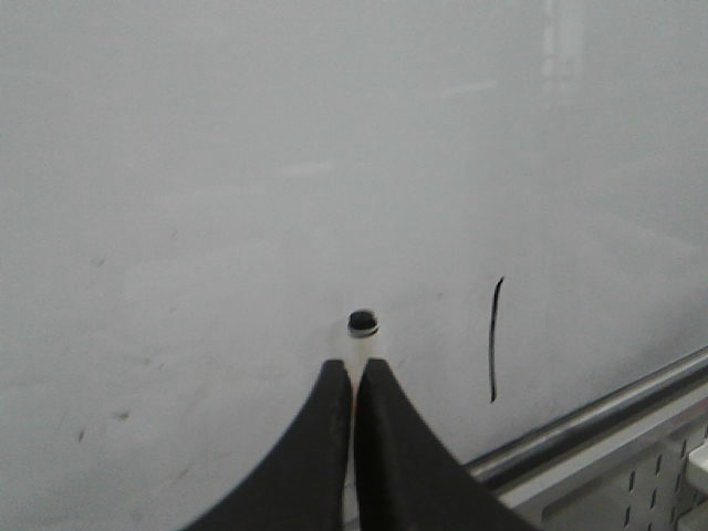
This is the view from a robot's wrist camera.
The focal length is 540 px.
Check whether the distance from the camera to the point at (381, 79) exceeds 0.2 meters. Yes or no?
yes
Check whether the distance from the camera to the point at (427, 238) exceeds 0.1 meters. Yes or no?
yes
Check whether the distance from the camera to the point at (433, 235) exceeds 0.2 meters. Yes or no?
yes
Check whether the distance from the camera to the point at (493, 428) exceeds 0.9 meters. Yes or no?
no
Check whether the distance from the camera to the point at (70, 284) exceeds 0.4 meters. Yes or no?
no
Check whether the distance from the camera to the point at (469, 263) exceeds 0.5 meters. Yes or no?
no
